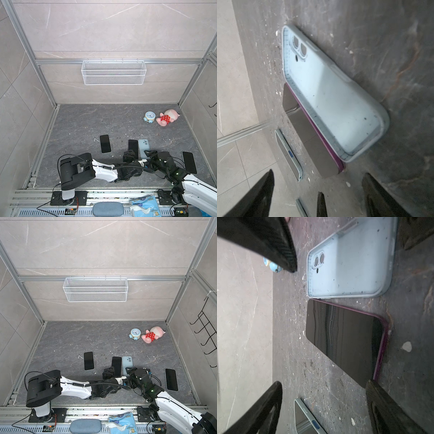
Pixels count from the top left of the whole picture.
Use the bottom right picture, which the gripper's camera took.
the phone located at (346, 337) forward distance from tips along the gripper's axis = 6.1cm
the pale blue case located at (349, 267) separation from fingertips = 12.4cm
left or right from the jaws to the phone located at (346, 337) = right
